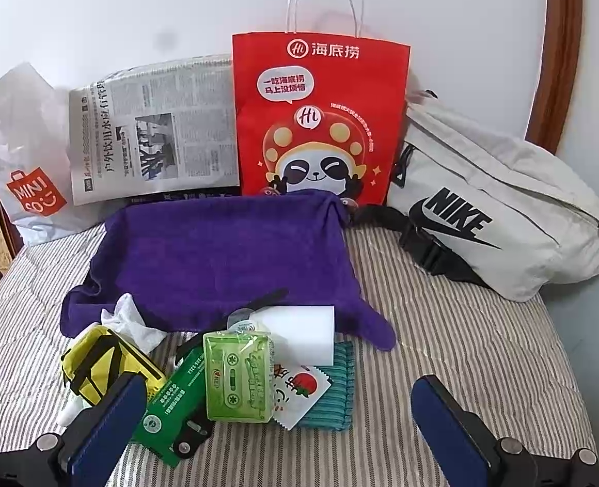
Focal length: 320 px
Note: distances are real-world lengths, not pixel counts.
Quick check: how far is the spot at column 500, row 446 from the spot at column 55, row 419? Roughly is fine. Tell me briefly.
roughly 15 in
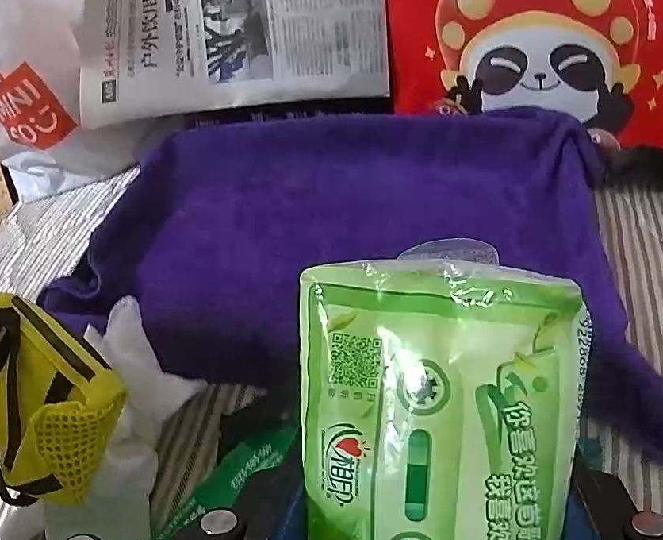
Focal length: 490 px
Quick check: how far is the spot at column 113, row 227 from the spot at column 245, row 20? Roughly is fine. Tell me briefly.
roughly 7 in
